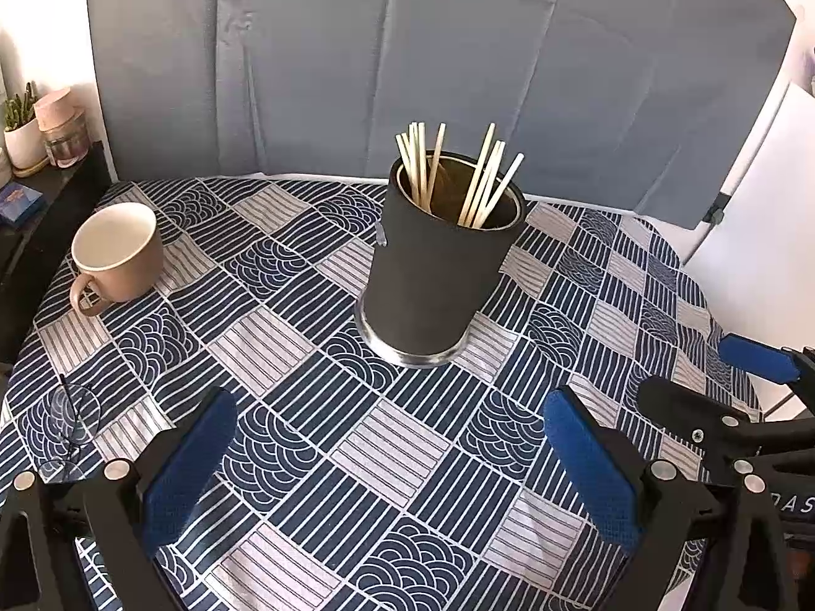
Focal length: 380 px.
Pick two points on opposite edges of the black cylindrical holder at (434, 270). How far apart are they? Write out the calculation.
Real size ≈ 19.8 cm
Edges: (413, 366), (467, 157)
Apparent size = √((467 - 413)² + (366 - 157)²) = 216 px
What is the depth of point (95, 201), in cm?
41.8
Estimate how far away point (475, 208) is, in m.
0.312
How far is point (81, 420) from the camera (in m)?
0.240
